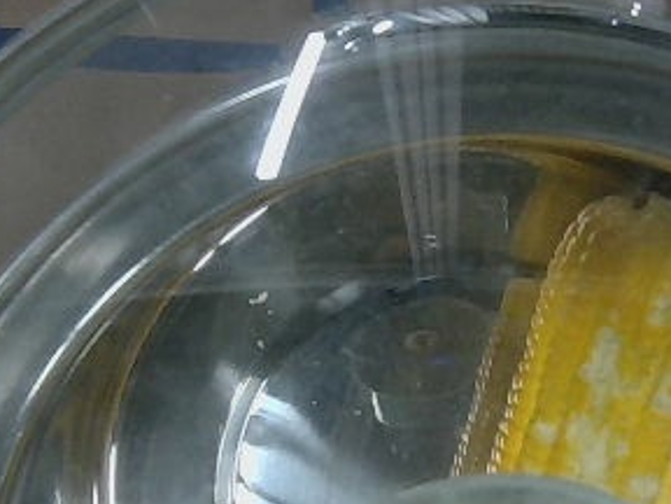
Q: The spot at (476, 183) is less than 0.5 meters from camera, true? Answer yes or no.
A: yes
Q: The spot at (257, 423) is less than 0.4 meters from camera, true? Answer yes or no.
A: yes
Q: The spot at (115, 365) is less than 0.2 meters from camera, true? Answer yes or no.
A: no
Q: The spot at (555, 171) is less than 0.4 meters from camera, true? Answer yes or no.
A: yes
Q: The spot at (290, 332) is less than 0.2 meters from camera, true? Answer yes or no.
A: no
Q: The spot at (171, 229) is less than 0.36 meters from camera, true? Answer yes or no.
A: yes
